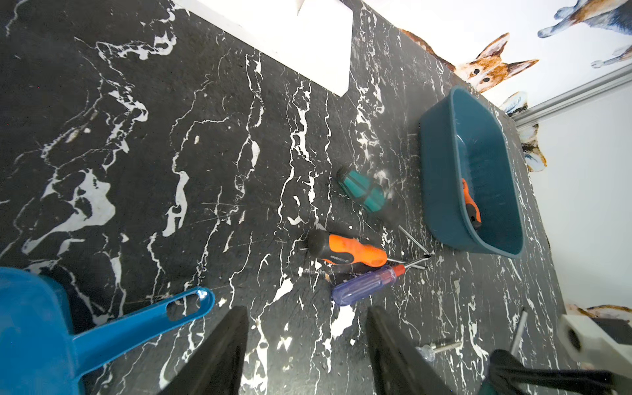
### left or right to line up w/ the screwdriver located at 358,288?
right

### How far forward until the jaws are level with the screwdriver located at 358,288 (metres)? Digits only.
0.101

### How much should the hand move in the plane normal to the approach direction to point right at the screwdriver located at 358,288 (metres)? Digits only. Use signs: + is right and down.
0.052, 0.098

